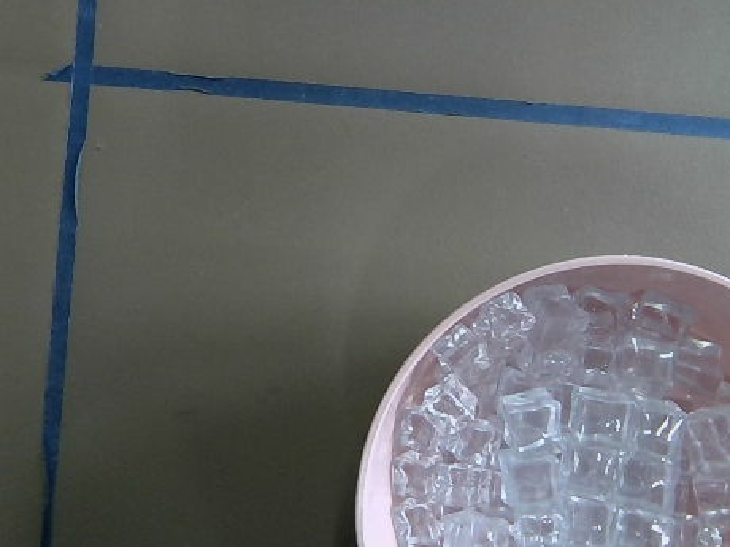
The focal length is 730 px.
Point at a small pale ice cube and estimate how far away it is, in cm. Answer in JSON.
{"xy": [476, 541], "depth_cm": 32.8}
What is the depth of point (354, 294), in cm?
38.2
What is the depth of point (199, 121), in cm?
38.0
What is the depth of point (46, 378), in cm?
38.8
